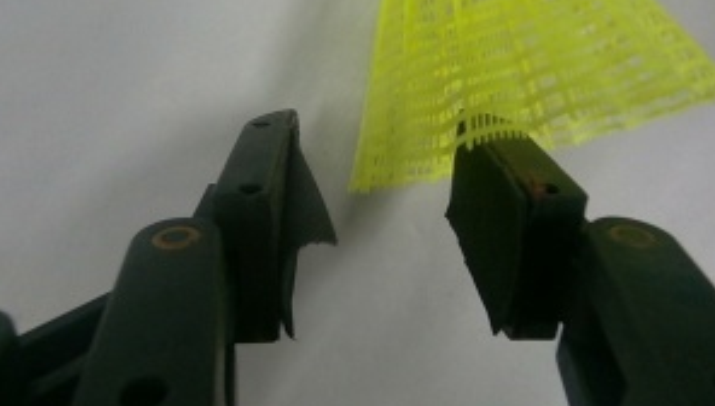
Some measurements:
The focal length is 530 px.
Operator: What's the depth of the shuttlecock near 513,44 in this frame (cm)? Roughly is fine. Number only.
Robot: 9
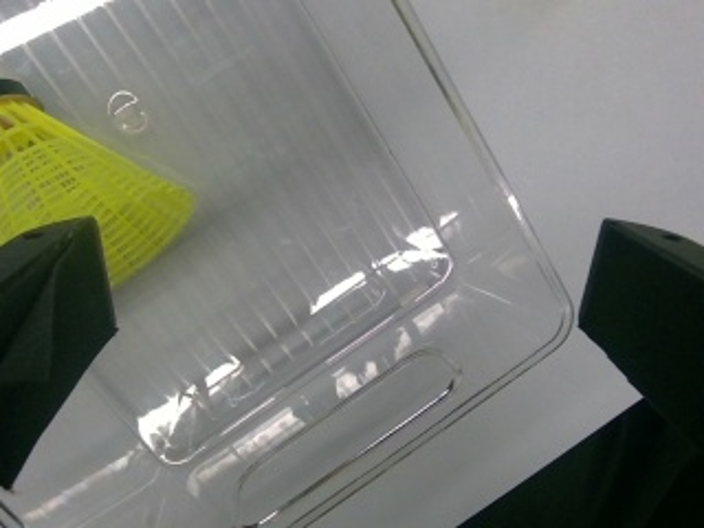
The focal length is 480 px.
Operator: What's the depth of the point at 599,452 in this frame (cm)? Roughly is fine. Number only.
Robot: 26
